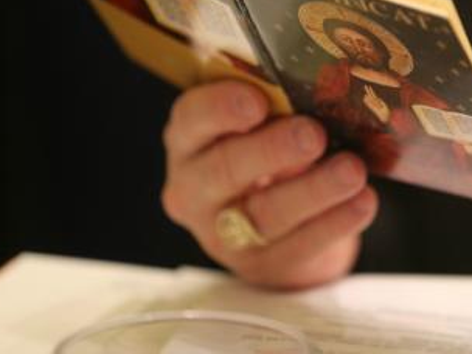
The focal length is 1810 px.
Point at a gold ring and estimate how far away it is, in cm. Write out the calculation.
Location: (236, 230)
Opposite edges: (218, 215), (263, 246)
Apparent size = √((263 - 218)² + (246 - 215)²) = 55 px
Actual size ≈ 2.1 cm
Depth = focal length · actual size / apparent size = 1810 · 2.1 / 55 = 69.1 cm
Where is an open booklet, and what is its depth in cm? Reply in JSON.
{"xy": [277, 27], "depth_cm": 61.1}
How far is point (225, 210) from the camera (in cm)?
70.6
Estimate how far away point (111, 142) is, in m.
1.225
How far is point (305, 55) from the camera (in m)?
0.621
